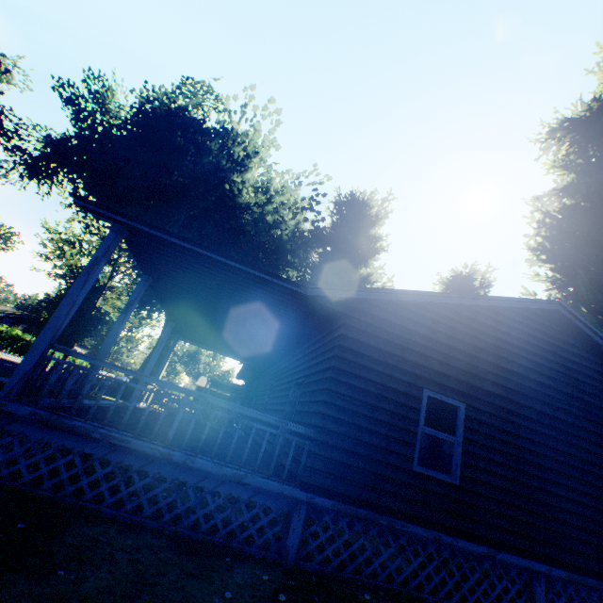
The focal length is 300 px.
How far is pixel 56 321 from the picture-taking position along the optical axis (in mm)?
5105

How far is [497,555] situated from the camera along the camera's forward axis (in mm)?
5645

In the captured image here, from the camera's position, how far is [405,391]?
20.8ft

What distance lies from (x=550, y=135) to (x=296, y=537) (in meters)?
24.1

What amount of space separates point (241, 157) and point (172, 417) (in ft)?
77.6

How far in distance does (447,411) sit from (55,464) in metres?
11.2

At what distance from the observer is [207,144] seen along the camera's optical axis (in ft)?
84.4

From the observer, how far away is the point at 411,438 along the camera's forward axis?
238 inches

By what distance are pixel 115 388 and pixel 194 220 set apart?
16370 mm

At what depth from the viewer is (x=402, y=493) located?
223 inches

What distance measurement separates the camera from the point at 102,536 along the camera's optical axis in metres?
3.96

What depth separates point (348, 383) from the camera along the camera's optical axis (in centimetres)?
607

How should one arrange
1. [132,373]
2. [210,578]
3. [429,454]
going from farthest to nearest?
[429,454], [132,373], [210,578]

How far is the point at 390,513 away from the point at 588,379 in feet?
21.2

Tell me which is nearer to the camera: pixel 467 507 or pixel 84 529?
pixel 84 529

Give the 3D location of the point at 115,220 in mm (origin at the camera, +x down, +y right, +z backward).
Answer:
(-1475, -3368, -5457)

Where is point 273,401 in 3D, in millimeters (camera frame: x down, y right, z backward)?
(3684, -1021, -11070)

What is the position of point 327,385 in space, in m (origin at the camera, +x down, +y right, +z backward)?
(1.67, 0.51, -5.96)

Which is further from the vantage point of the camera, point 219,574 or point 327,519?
point 327,519

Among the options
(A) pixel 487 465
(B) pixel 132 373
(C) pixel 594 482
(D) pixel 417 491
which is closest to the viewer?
(B) pixel 132 373

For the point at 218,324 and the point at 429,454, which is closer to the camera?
the point at 218,324

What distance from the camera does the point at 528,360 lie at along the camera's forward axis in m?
7.44

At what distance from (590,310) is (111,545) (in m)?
15.4
